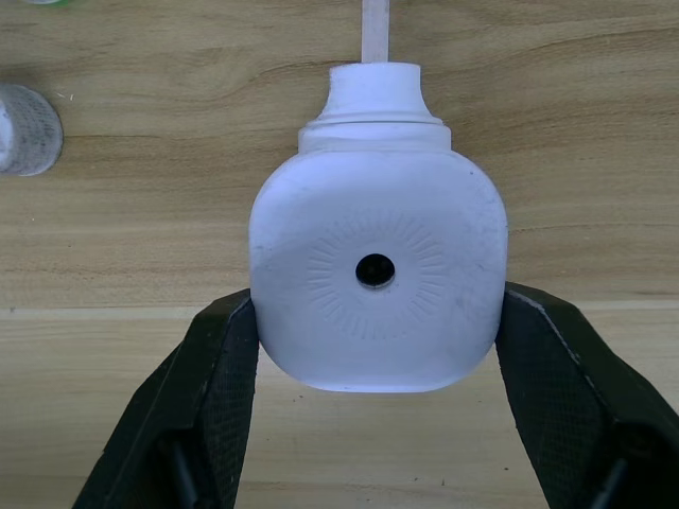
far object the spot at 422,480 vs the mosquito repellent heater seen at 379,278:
The spot at 422,480
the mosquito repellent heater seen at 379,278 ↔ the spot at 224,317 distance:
1.3 inches
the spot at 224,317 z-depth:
3.1 inches
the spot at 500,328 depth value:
3.8 inches
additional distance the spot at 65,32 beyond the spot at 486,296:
1.1 inches
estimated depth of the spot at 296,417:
5.7 inches
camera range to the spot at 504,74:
4.5 inches
